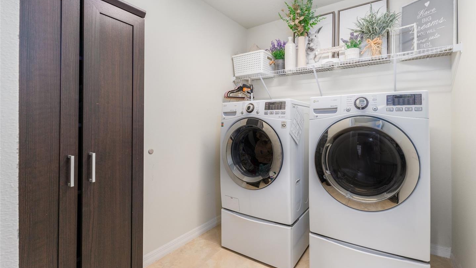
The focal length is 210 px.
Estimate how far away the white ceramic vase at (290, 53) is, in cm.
233.4
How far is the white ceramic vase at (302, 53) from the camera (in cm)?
230.3
